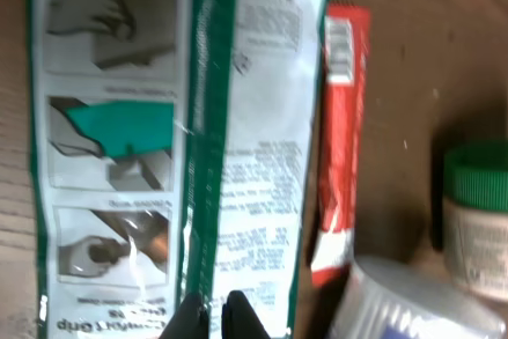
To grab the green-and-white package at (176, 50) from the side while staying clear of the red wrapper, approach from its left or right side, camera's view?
left
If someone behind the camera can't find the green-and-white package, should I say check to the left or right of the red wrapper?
left
